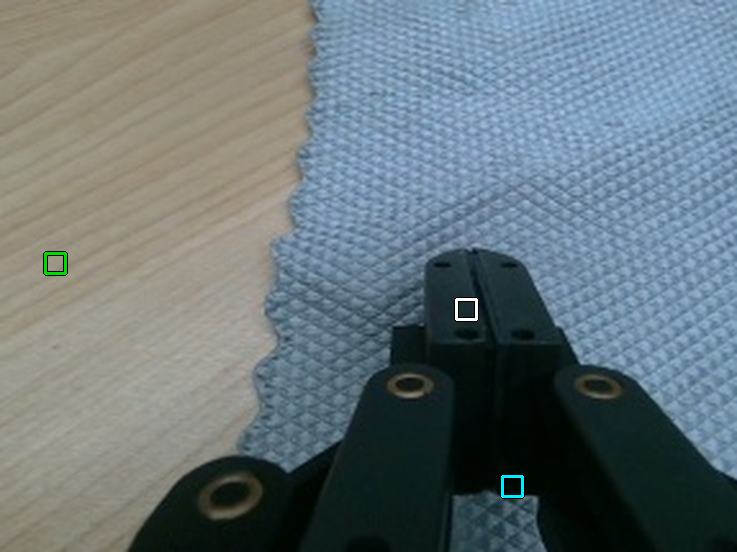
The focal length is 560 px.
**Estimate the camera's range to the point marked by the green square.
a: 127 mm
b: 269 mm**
a: 127 mm

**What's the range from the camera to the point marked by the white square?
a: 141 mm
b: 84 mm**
b: 84 mm

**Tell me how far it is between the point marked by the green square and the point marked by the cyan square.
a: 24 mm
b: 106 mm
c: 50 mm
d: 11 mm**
b: 106 mm

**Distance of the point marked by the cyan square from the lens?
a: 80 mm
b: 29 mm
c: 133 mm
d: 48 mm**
a: 80 mm

